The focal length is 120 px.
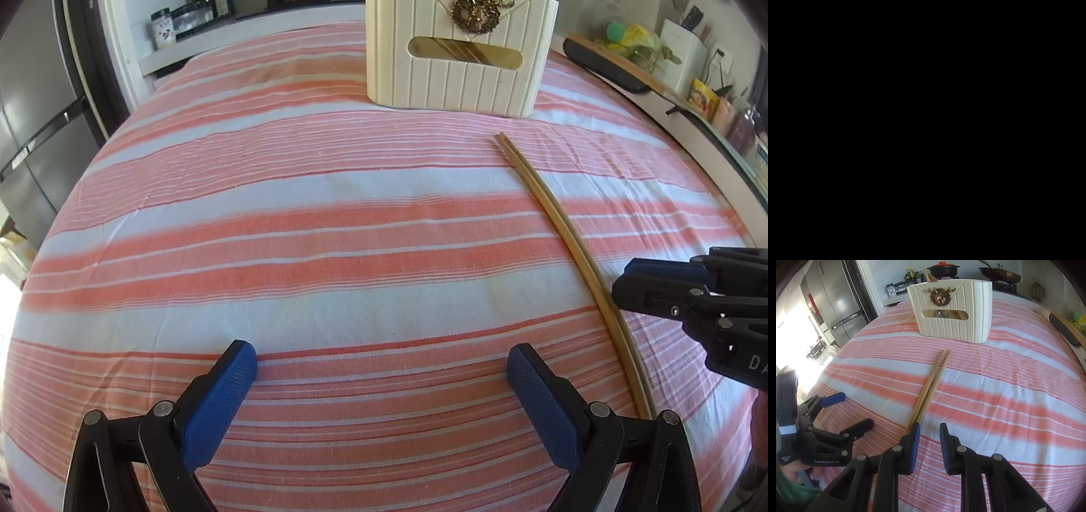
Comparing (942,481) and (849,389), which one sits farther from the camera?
(849,389)

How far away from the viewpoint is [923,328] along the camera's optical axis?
23.4cm

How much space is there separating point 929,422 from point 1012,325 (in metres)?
0.332

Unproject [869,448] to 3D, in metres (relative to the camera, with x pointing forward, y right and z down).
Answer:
(0.132, -0.078, 0.072)

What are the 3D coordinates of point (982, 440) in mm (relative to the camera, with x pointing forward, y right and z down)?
(115, 58, 51)

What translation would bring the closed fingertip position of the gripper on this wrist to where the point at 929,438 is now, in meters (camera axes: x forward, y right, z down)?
(-0.001, 0.000, 0.014)

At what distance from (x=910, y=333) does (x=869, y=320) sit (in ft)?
2.483

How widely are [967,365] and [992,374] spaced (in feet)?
0.142

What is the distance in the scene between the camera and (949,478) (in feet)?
0.325

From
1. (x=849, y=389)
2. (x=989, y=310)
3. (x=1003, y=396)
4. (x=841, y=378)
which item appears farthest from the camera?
(x=841, y=378)

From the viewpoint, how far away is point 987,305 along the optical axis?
5.58 inches

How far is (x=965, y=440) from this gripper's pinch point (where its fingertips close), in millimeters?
42

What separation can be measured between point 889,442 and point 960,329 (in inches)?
8.64

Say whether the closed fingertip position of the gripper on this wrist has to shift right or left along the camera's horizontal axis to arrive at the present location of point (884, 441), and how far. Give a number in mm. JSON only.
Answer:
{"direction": "left", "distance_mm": 57}

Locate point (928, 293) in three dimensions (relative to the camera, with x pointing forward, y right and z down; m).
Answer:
(0.156, 0.000, -0.178)

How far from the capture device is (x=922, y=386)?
0.171 meters

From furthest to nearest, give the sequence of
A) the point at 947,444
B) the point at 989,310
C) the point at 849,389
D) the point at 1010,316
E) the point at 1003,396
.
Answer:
1. the point at 1010,316
2. the point at 849,389
3. the point at 989,310
4. the point at 1003,396
5. the point at 947,444

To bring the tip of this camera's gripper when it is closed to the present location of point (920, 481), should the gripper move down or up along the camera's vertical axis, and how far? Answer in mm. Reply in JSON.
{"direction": "down", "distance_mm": 57}

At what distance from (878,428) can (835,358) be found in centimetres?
37.4

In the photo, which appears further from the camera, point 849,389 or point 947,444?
point 849,389

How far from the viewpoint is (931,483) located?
9.9 cm

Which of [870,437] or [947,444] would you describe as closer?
[947,444]

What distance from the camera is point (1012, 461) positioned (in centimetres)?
9.2

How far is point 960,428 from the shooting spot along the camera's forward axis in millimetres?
128

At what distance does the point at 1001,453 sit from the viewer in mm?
101

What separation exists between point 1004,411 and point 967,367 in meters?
0.087

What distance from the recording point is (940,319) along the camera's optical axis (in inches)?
7.75
